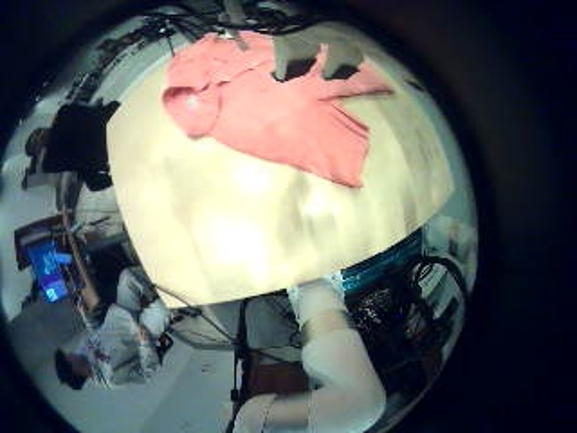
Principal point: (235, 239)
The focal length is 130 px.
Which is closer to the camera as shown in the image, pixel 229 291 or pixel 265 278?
pixel 265 278

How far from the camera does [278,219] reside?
233 millimetres

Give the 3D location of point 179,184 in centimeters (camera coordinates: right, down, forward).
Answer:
(-12.1, -11.9, 26.5)

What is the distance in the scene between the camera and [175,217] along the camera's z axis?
28.8 cm

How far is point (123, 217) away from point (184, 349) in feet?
6.862

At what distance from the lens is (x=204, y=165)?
0.788ft

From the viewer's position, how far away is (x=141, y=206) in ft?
1.018

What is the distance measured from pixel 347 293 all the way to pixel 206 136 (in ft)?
1.630

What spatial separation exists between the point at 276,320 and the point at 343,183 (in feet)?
1.728

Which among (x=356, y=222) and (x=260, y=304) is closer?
(x=356, y=222)

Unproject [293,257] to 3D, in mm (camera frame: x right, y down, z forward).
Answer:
(109, 32, 244)

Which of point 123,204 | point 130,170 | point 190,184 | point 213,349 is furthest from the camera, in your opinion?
point 213,349

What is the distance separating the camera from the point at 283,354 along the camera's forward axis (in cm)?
83.4

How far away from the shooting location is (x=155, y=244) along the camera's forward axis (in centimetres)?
32.9

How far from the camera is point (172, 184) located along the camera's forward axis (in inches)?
10.62

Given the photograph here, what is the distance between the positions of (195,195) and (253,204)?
120 millimetres

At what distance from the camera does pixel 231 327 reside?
566 millimetres

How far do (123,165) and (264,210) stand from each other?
431 mm

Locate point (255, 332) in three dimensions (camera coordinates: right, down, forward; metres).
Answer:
(0.088, 0.419, 0.530)

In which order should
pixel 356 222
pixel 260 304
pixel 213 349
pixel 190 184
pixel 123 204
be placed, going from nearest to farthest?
pixel 356 222 < pixel 190 184 < pixel 123 204 < pixel 260 304 < pixel 213 349

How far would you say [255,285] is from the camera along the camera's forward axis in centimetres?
28.1

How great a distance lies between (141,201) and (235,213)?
0.859ft

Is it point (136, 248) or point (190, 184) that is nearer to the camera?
point (190, 184)
